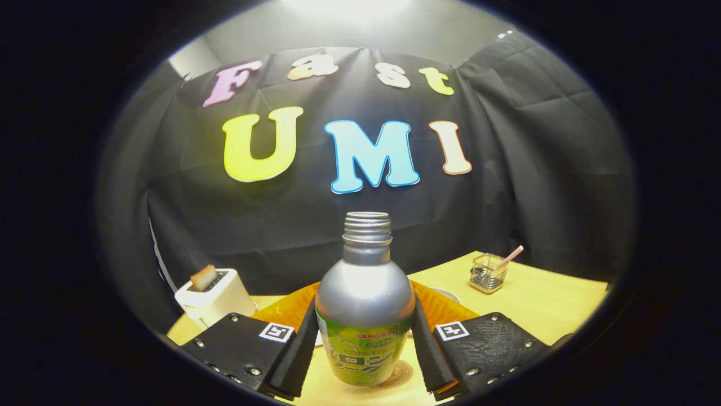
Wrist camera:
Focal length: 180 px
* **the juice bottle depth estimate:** 88 mm
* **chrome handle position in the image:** Not visible
